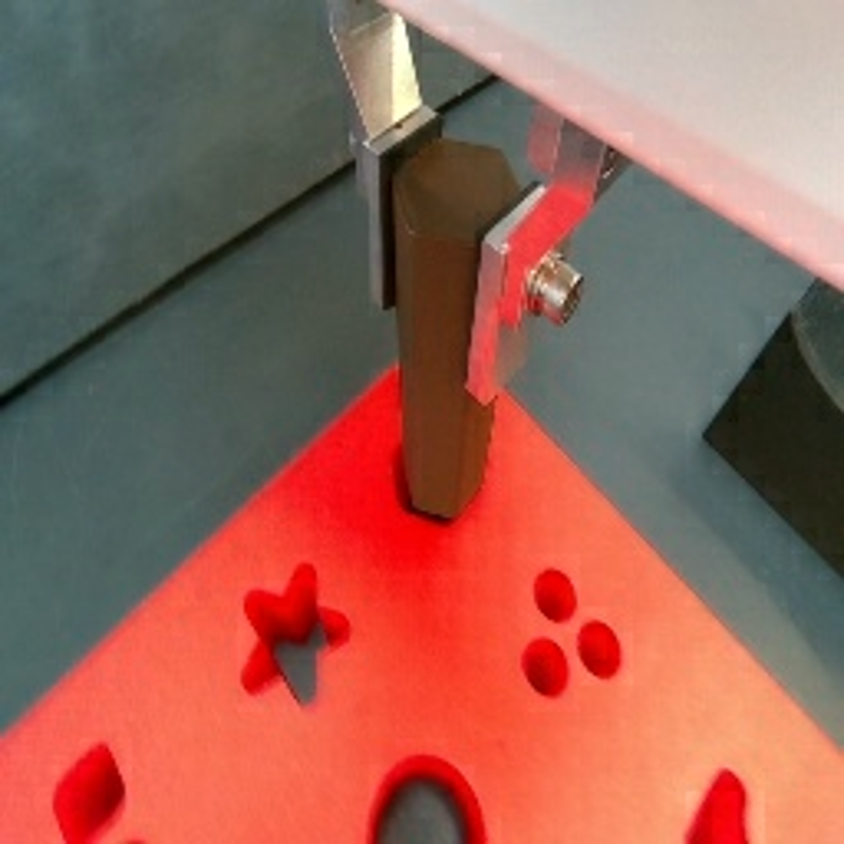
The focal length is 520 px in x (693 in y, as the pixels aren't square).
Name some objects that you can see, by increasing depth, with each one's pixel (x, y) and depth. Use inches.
- red board with holes: [334, 647], 7.0 in
- black block: [779, 430], 9.3 in

